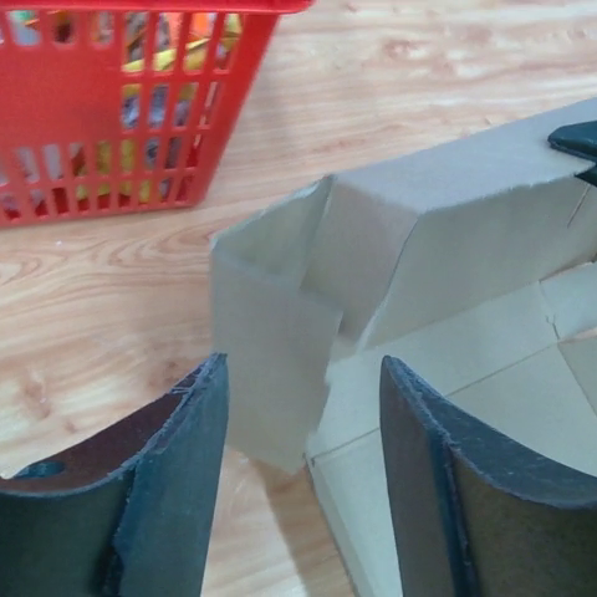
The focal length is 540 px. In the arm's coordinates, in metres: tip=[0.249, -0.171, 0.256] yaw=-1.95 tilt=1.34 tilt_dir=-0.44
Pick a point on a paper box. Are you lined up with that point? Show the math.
Paper box: pixel (432, 261)
Going straight down, the gripper lands at: (219, 480)
Offset right in the picture ≈ 0.118 m
Offset up in the picture ≈ 0.127 m
Picture right, in the arm's axes = (cos(yaw), sin(yaw)) = (cos(-1.95), sin(-1.95)) = (-0.370, -0.929)
Picture up, in the arm's axes = (-sin(yaw), cos(yaw)) = (0.929, -0.370)
Move = offset right × picture right + offset up × picture up = 0.118 × (-0.370, -0.929) + 0.127 × (0.929, -0.370) = (0.074, -0.157) m
New position = tip + move = (0.249, -0.171) + (0.074, -0.157) = (0.323, -0.328) m
Length of the move = √(0.074² + (-0.157)²) = 0.174 m
Lined up (within 0.02 m)? 0.174 ≥ 0.02, so no
